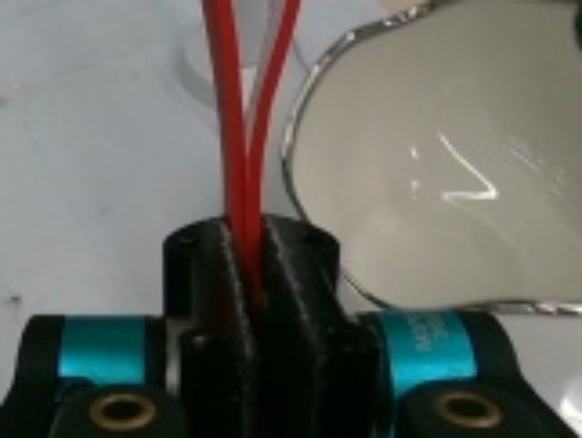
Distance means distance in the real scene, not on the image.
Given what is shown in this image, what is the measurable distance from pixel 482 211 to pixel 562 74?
62mm

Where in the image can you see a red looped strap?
[229,56]

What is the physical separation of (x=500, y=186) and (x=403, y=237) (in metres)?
0.040

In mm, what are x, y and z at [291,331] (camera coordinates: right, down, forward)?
(0, 12, 88)

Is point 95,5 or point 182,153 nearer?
point 182,153

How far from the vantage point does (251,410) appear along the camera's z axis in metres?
0.085

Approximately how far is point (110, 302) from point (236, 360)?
0.750ft

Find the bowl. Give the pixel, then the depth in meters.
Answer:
(482,186), 0.316 meters

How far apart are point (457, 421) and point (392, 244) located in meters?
0.249

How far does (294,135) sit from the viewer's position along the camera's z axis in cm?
26.9

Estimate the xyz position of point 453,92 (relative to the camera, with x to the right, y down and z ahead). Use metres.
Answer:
(0.057, -0.046, 0.303)

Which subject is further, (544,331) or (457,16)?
(457,16)

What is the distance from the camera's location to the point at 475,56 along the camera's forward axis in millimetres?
295

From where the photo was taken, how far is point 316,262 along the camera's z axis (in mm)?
101

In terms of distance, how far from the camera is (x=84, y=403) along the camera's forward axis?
69 mm

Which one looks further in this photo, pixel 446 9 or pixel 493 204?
pixel 493 204

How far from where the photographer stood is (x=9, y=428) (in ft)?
0.249

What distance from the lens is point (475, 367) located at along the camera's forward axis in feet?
0.279

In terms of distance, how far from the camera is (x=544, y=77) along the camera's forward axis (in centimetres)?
28.7
